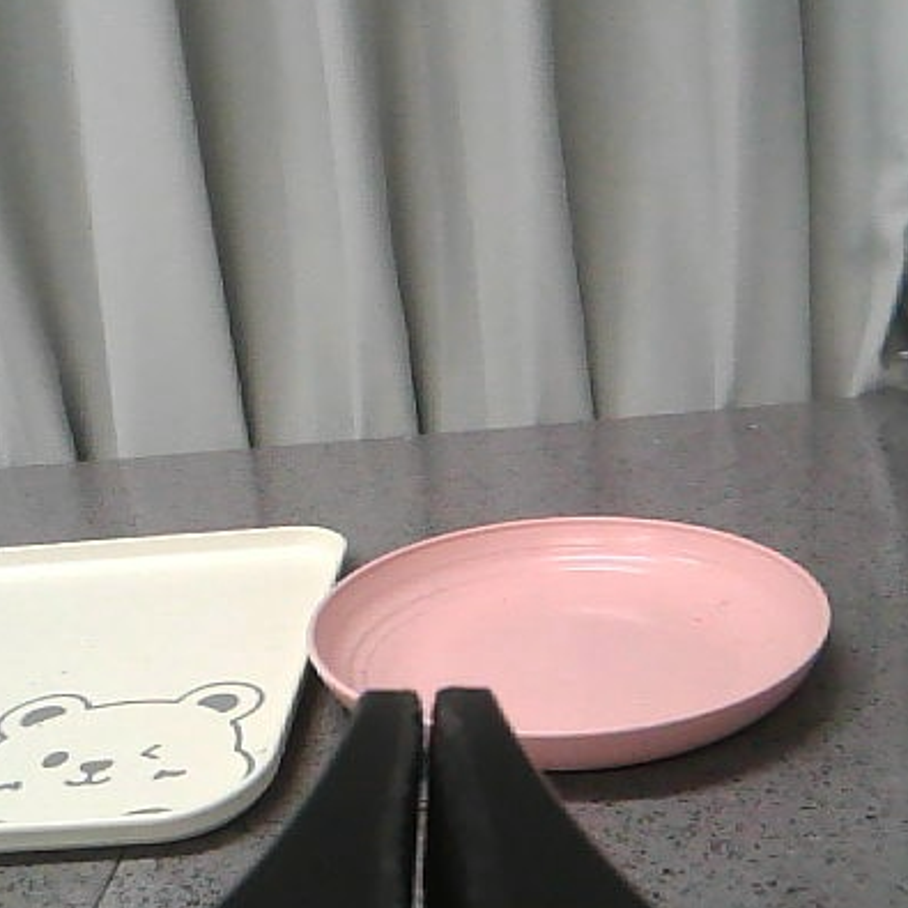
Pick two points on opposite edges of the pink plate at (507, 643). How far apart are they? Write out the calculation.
Actual size ≈ 18.7 cm
Edge pixels: (311, 643), (821, 643)
Apparent size = 821 - 311 = 510 px
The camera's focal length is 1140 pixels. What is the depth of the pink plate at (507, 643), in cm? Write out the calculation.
Distance = focal length × actual size / apparent size = 1140 × 18.7 / 510 = 41.8 cm
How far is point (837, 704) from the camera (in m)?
0.408
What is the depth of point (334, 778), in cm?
9.5
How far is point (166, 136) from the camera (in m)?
0.777
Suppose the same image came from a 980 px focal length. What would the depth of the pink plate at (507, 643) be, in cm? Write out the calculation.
Distance = focal length × actual size / apparent size = 980 × 18.7 / 510 = 35.9 cm
